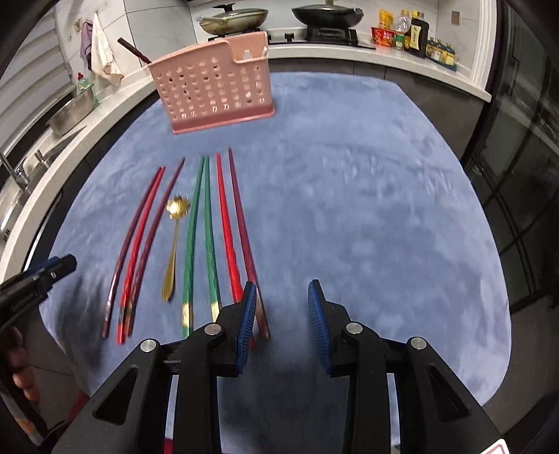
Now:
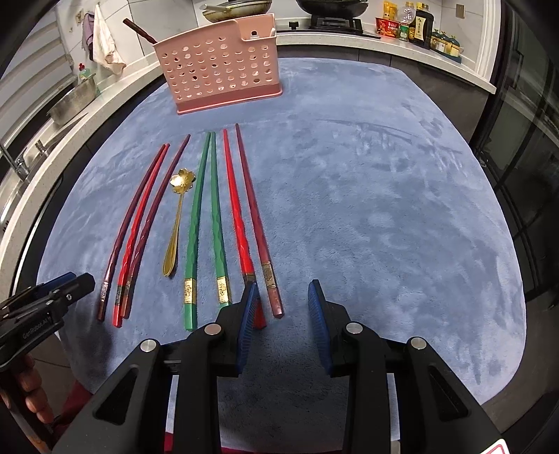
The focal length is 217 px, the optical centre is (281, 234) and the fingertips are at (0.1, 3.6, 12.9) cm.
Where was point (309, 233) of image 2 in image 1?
[295, 262]
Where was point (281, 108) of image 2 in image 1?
[273, 130]
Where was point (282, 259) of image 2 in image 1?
[269, 288]
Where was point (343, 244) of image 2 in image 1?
[326, 272]
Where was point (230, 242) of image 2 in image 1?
[222, 269]
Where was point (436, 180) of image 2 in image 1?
[423, 204]
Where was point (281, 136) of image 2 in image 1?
[272, 162]
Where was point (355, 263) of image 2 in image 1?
[337, 290]
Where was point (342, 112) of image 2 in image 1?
[333, 134]
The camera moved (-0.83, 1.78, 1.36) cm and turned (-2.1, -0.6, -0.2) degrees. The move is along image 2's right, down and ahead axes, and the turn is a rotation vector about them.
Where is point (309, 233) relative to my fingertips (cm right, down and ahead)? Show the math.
In image 1: (295, 262)
Lens distortion: small
With the camera's turn undone = (295, 262) rotated by (2.1, 0.6, 0.2) degrees = (297, 254)
Parallax in y = 254 − 233 = 21 px
Pixels from centre = 254 − 234 = 20 px
Depth = (focal length × move down − pixels from centre × move ahead) / parallax = (217 × 1.78 − 20 × 1.36) / 21 = (386.26 − 27.2) / 21 = 359.06 / 21 = 17.1 cm
Right of the camera = (x − centre x) × depth / focal length = (309 − 281) × 17.1 / 217 = 2.2 cm
Down from the camera = (y − centre y) × depth / focal length = (233 − 234) × 17.1 / 217 = -0.1 cm
From the fingertips = (right, down, depth) − fingertips = (2.2, -0.1, 17.1) − (0.1, 3.6, 12.9) = (2.1, -3.7, 4.2) cm
If I closed now, would that point be between the fingertips? no
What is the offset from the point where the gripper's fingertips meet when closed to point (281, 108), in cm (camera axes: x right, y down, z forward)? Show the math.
In image 1: (273, 130)
Lens distortion: too large to triangulate
Estimated depth ≈ 27.4 cm
Right of the camera ≈ 0.0 cm
Down from the camera ≈ -18.3 cm
From the fingertips = (right, down, depth) − fingertips = (0.0, -18.3, 27.4) − (0.1, 3.6, 12.9) = (-0.1, -21.9, 14.5) cm
If I closed now, would that point be between the fingertips? no
